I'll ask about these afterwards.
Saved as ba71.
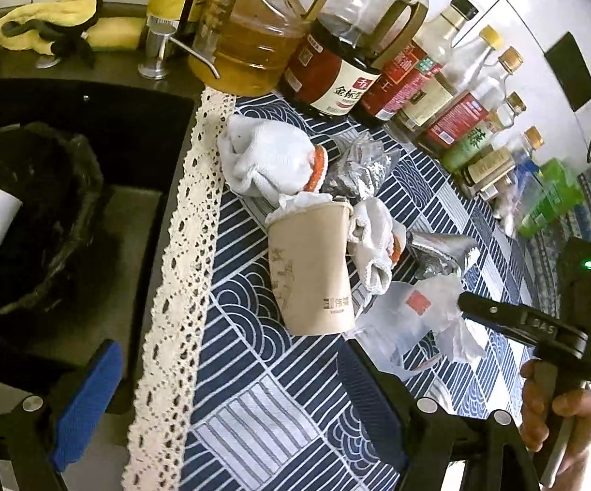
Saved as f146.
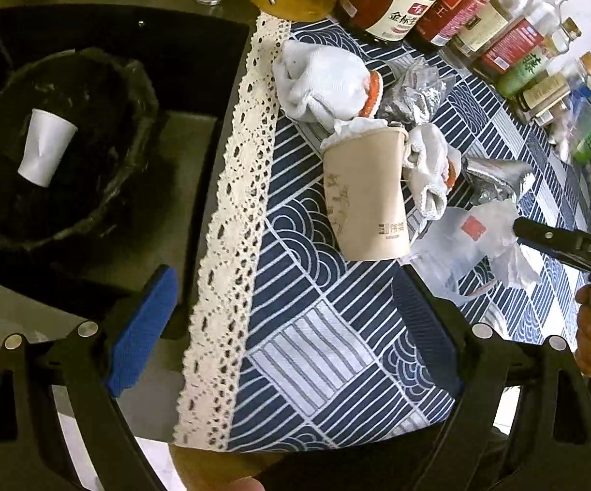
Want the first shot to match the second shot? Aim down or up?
down

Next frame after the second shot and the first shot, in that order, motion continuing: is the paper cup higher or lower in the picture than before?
lower

